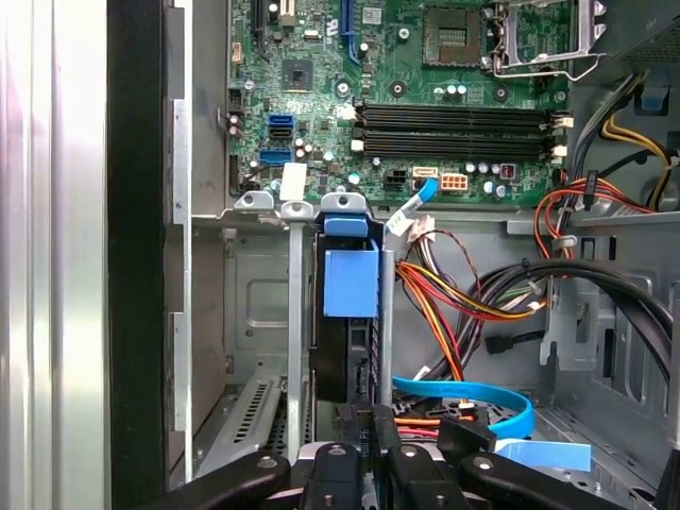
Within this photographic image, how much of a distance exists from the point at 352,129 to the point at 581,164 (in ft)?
0.552

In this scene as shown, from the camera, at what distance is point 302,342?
0.564 ft

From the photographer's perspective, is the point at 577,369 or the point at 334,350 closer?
the point at 334,350

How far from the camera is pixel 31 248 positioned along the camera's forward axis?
0.318m

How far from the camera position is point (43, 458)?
0.326m

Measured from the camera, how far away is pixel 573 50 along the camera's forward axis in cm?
28.9

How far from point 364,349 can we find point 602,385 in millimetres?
186

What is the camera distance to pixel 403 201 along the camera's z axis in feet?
1.015

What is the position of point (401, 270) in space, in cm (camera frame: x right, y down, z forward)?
(4.0, 0.7, 27.6)

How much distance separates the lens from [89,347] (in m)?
0.325

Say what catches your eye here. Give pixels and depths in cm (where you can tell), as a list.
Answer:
- grey metal bay bracket (299,319): 17.0 cm
- flat blue data cable (478,390)
- green motherboard (426,85): 30.3 cm
- disk (351,286): 16.6 cm

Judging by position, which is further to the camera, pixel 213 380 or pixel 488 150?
pixel 488 150

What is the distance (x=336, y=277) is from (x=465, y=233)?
0.607ft

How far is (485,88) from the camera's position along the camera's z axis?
304mm

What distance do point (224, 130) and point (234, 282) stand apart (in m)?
0.111

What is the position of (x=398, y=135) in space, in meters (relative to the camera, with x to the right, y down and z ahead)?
(0.042, -0.089, 0.299)

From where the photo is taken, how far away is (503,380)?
0.331m

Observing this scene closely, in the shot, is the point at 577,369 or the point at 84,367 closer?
the point at 577,369
